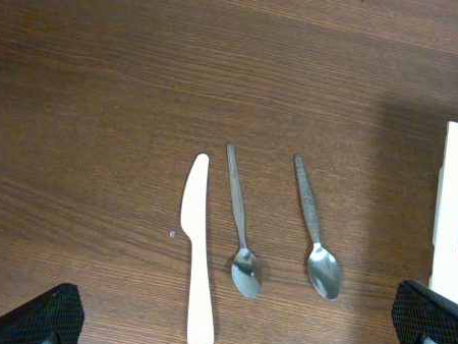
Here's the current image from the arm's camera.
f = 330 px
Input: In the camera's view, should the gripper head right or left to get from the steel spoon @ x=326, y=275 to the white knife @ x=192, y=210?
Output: Left.
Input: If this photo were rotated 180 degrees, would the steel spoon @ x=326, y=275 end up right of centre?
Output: No.
